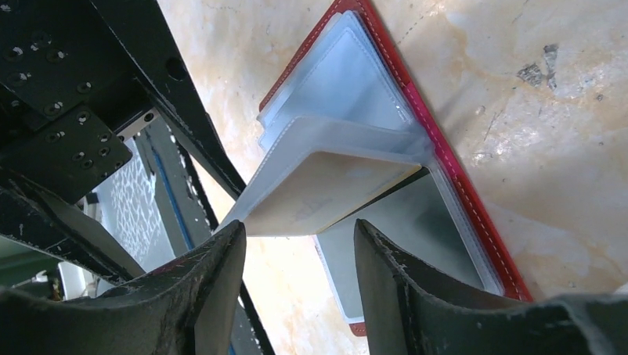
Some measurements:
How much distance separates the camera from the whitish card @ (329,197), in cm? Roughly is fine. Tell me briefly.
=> About 15 cm.
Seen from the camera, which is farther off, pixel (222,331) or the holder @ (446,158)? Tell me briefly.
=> The holder @ (446,158), it's more distant.
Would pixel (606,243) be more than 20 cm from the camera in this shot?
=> nope
